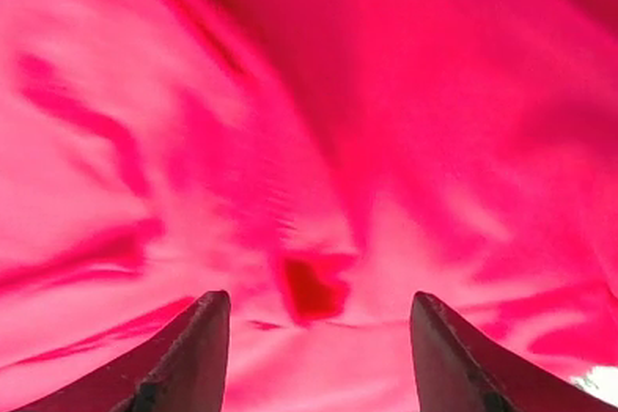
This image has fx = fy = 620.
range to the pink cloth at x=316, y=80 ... 16.1 cm
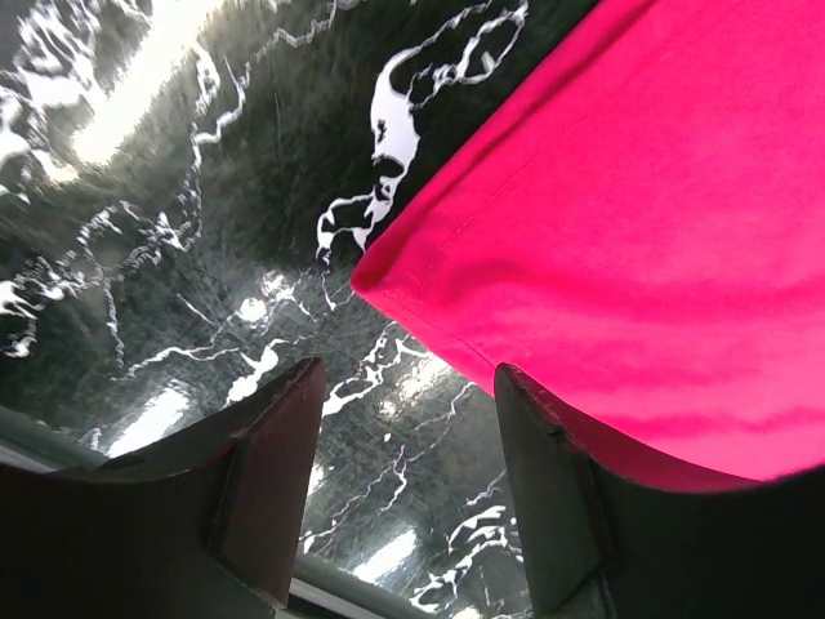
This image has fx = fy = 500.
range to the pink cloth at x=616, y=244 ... 18.4 cm
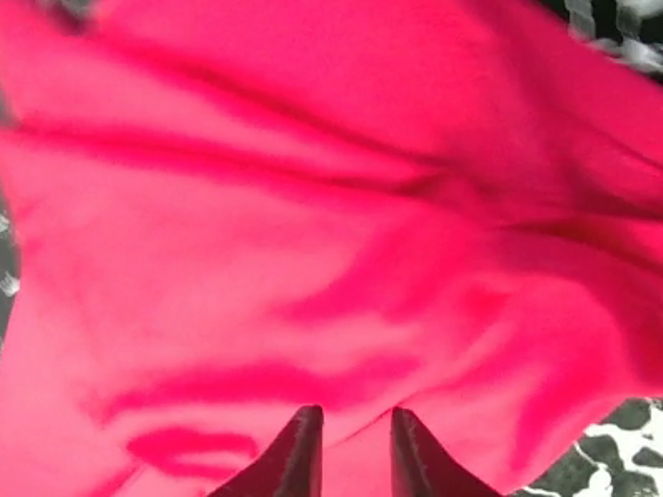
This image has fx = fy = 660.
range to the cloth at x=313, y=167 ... 18.6 cm
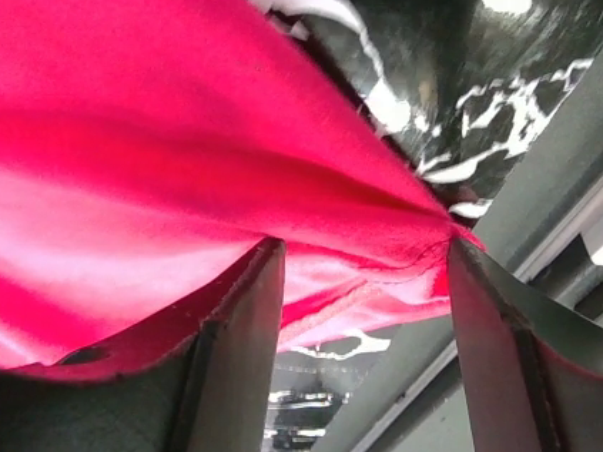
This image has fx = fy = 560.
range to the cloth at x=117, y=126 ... 12.0 cm
